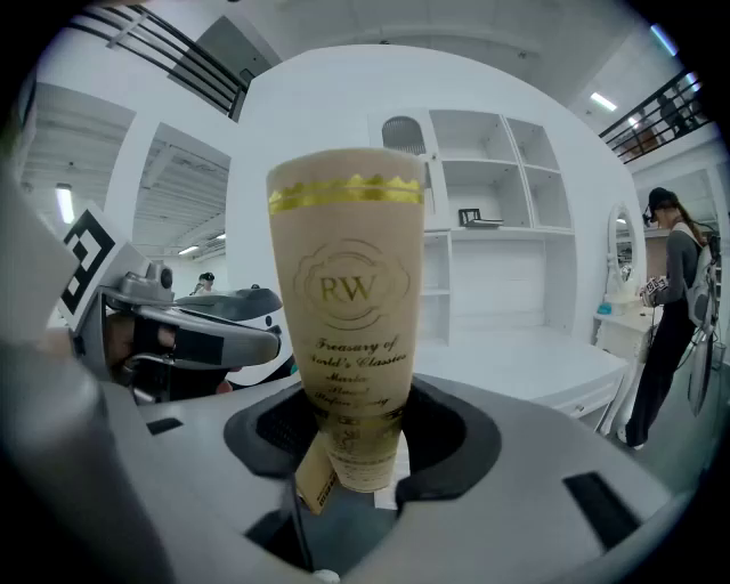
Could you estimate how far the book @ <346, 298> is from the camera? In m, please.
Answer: 0.05 m
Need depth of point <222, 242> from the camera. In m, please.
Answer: 2.70 m
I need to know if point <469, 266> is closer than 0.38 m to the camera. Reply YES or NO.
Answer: NO
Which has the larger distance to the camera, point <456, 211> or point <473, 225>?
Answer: point <456, 211>
